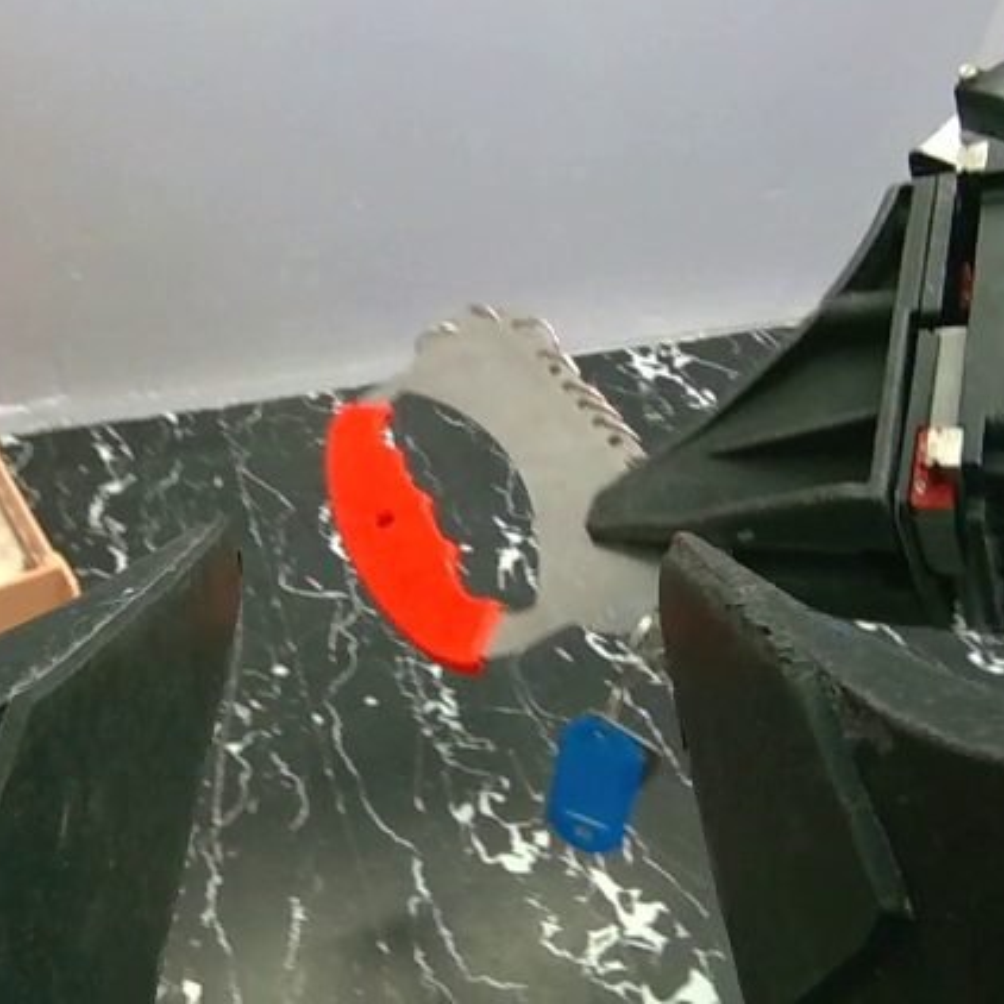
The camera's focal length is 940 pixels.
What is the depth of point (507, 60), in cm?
64.1
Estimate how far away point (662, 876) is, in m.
0.38
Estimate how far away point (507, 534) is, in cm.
55.7
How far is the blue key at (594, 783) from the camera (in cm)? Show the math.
Real size ≈ 2.2 cm
Endpoints: (555, 769), (635, 798)
Size in pixels = √((635 - 555)² + (798 - 769)²) = 85 px
Depth = focal length · real size / size in pixels = 940 · 2.2 / 85 = 24.3 cm
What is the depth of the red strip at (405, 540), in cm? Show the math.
Real size ≈ 2.6 cm
Endpoints: (358, 568), (436, 524)
Size in pixels = √((436 - 358)² + (568 - 524)²) = 90 px
Depth = focal length · real size / size in pixels = 940 · 2.6 / 90 = 27.2 cm
